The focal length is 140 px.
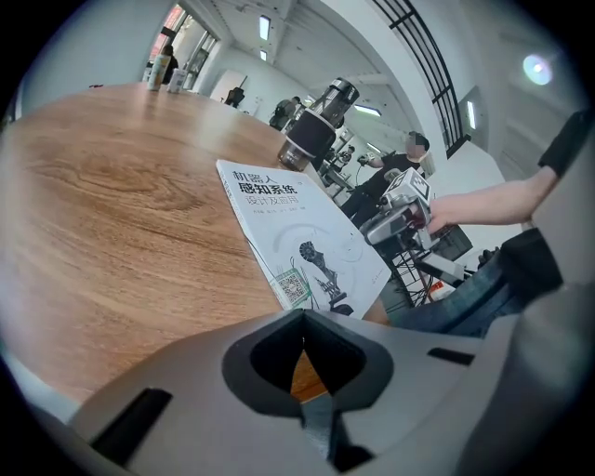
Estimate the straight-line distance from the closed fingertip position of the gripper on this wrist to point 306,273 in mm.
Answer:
34

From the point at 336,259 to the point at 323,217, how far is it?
77mm

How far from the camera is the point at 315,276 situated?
143mm

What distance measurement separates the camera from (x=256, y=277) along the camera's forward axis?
11.2 centimetres

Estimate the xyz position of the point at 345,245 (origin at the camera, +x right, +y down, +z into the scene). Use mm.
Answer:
(65, 10, 202)

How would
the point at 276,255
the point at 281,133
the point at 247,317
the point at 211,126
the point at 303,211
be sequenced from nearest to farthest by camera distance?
the point at 247,317, the point at 276,255, the point at 303,211, the point at 211,126, the point at 281,133

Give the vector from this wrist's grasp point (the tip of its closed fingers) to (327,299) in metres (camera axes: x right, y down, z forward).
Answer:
(0.019, 0.008, 0.023)

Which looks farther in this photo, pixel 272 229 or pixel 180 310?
pixel 272 229

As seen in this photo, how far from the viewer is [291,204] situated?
198mm

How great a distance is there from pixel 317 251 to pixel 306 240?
0.062ft

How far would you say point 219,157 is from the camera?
7.41 inches

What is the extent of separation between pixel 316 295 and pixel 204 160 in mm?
229

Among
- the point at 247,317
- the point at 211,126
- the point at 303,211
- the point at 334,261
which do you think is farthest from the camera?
the point at 211,126

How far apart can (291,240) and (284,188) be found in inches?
4.07

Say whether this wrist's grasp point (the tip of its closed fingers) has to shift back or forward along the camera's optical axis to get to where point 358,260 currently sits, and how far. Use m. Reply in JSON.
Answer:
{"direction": "forward", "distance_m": 0.086}

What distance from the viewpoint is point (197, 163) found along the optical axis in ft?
0.494

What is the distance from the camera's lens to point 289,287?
4.69 inches

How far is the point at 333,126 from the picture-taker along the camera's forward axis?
10.75 inches

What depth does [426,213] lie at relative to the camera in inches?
8.31

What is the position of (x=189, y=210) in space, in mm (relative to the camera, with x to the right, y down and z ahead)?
(-104, -27, 108)

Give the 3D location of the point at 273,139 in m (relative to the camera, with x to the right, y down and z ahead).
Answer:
(-0.108, -0.393, 0.480)

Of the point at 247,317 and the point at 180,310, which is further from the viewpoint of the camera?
the point at 247,317

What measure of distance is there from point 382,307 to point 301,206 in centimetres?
21.3

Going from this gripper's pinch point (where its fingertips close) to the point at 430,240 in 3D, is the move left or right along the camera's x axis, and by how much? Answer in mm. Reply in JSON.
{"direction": "right", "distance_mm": 257}

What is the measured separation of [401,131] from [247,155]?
4.671 meters

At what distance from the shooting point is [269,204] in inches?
6.75

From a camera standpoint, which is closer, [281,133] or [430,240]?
[430,240]
